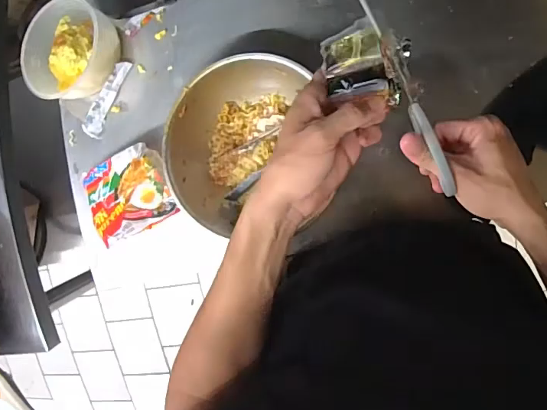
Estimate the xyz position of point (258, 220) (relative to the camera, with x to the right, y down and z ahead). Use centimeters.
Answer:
(-1.3, 1.2, 38.3)

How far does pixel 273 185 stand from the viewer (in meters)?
0.374

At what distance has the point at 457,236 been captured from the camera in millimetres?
433

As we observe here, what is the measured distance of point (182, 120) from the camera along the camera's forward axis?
1.696ft

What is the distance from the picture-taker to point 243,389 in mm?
369

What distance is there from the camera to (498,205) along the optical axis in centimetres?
34.1

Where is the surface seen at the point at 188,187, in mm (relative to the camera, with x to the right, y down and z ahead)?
(-96, -20, 527)

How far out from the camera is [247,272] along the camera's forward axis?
390 millimetres

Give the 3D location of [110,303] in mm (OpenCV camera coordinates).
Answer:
(-551, 310, 1460)

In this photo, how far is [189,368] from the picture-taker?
397mm

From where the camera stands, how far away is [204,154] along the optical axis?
0.548m

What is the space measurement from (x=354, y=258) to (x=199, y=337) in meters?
0.163

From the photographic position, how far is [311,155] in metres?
0.365
